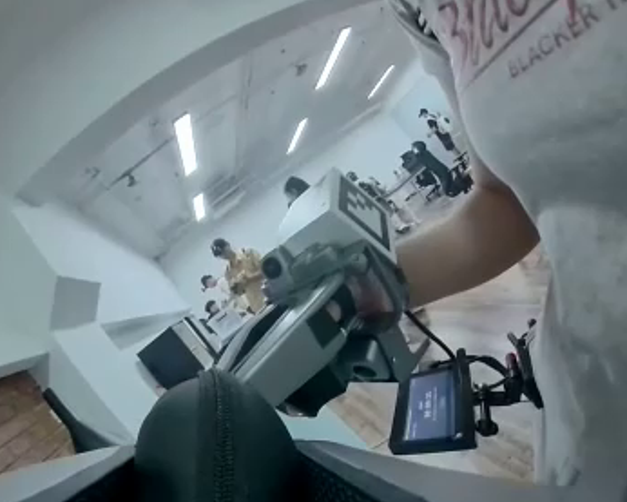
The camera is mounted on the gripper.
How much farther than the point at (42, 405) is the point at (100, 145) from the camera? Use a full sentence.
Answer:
The camera's distance to the point at (100, 145) is greater than its distance to the point at (42, 405) by 0.486 m.
